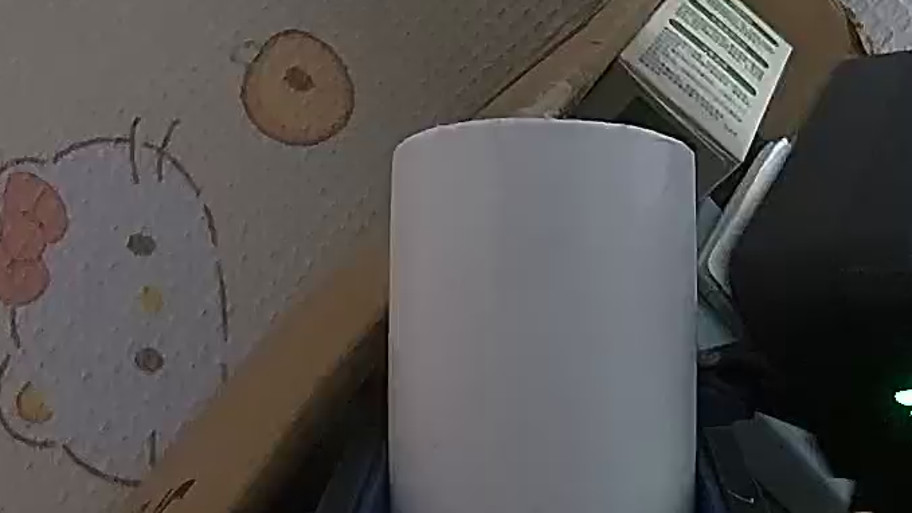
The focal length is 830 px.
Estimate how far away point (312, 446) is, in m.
0.112
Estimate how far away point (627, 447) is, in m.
0.098
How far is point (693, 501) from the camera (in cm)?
10.6
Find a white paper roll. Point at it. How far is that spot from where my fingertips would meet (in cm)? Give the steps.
Where the fingertips would meet: pixel (558, 453), depth ≈ 13.1 cm
White paper roll: pixel (544, 245), depth ≈ 9.8 cm
Forward = object depth − fingertip depth = 9.8 − 13.1 = -3.3 cm
Right of the fingertips ≈ -0.2 cm
Down from the fingertips ≈ -3.4 cm
Total distance = √(forward² + right² + down²) = √((-3.3)² + (-0.2)² + (-3.4)²) = 4.7 cm
